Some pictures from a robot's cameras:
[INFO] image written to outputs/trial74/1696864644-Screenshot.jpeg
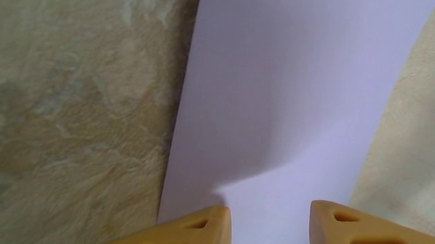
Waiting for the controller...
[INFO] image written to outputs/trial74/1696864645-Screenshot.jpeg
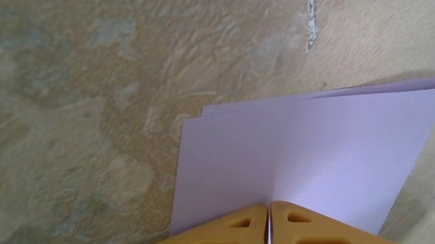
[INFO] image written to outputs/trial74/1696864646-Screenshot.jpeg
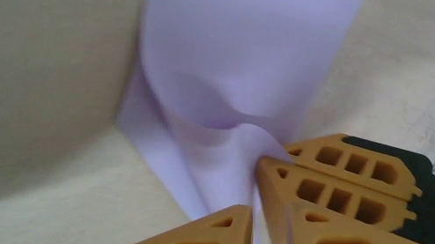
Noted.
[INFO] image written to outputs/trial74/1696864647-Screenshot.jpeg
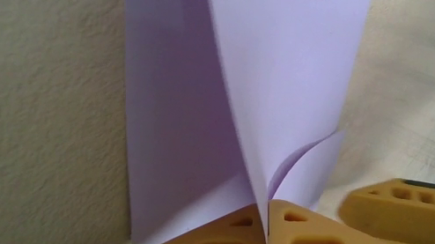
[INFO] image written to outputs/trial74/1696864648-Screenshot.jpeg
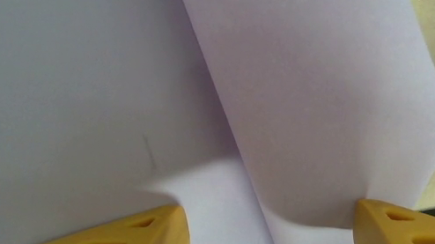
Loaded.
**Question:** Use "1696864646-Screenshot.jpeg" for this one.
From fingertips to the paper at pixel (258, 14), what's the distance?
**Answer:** 2.5in in a straight line.

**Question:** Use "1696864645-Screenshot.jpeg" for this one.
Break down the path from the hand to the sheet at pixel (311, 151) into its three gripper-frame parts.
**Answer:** Shift 0.5in right, 0.7in up and 0.2in forward.

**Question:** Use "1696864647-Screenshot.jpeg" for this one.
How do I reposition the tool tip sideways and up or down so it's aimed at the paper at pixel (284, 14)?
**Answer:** Translate 0.2in right and 1.9in up.

